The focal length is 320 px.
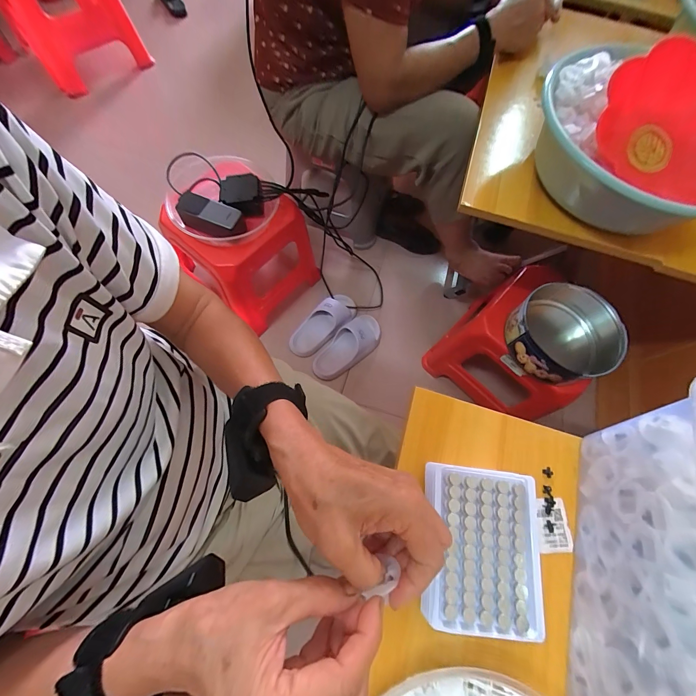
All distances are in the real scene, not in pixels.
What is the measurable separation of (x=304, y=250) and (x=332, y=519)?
744mm

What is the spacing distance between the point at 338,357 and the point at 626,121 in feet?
2.28

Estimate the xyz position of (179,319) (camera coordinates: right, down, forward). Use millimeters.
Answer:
(-153, -26, 292)

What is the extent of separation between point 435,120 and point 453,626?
761 millimetres

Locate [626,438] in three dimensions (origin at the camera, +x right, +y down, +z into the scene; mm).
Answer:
(259, 84, 300)

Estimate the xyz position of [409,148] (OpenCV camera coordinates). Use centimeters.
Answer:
(12.4, -39.7, 64.3)

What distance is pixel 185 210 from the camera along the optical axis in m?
0.62

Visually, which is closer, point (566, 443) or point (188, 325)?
point (188, 325)

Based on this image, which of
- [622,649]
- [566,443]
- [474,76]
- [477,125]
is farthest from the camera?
[474,76]

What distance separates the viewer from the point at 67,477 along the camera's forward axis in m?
0.21

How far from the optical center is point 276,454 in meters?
0.21

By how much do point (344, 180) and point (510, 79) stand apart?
0.44m

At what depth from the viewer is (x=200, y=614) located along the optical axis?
0.585 ft

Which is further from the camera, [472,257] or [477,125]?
[472,257]

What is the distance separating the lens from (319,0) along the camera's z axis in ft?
1.51

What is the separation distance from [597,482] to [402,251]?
2.849 ft

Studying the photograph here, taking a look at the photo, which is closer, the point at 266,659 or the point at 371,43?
the point at 266,659

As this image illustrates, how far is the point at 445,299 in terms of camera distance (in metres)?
1.06

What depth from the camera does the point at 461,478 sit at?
311 millimetres

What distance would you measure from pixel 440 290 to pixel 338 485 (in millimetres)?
971

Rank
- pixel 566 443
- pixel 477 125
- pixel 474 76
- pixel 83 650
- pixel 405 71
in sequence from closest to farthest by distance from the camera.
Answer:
pixel 83 650, pixel 566 443, pixel 405 71, pixel 477 125, pixel 474 76

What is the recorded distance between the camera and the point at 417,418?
35.7cm

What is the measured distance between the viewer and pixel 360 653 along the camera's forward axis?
0.538ft
